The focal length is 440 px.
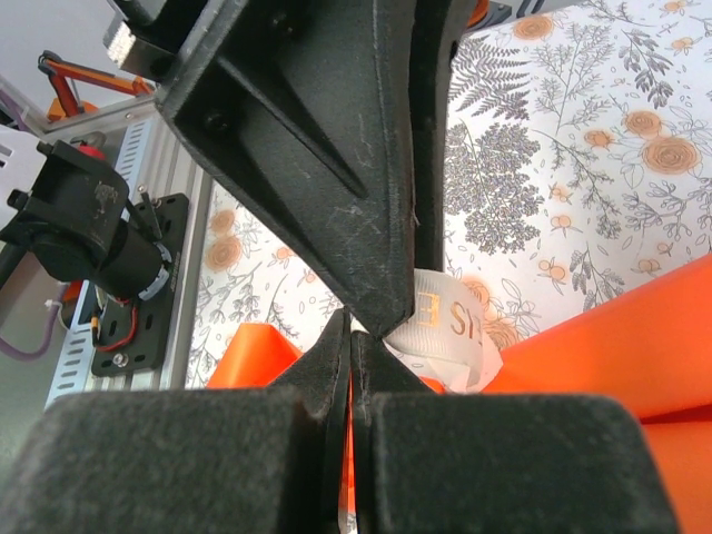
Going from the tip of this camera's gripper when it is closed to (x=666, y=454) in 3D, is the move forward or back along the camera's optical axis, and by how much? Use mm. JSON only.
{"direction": "forward", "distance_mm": 51}

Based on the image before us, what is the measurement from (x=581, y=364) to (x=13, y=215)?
371mm

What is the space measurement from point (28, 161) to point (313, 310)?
0.235 meters

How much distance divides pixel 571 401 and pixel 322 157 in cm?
8.7

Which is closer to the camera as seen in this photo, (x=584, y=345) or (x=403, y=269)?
(x=403, y=269)

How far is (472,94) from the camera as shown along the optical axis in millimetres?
451

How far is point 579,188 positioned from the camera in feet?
1.194

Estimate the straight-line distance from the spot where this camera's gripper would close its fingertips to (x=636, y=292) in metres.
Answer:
0.184

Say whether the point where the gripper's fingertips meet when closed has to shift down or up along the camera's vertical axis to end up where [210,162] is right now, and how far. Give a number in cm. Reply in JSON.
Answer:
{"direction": "up", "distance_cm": 4.6}

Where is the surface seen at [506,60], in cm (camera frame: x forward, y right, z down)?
(46.1, 15.8, -21.7)

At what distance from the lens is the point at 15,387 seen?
42.2cm

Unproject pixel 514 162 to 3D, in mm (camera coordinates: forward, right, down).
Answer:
(395, 141, -93)

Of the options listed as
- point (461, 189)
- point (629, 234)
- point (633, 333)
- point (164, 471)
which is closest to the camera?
point (164, 471)

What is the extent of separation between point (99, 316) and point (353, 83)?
421 mm

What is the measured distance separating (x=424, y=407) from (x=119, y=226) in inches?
16.12

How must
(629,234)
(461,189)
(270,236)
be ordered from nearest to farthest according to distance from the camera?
(629,234) → (461,189) → (270,236)

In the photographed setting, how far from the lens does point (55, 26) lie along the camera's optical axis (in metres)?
0.531

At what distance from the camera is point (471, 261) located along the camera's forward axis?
358 mm

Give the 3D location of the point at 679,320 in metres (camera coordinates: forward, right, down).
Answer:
(0.216, 0.160, 0.028)

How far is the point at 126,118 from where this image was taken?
1.974ft

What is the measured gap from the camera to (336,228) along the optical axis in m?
0.113

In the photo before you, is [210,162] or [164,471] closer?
[164,471]

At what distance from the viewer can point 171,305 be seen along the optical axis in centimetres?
41.9

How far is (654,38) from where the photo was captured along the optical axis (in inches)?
16.60

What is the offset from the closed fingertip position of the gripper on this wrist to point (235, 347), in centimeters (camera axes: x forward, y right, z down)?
(10.5, -7.0, 2.9)

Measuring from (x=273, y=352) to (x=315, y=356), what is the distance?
15.7 centimetres
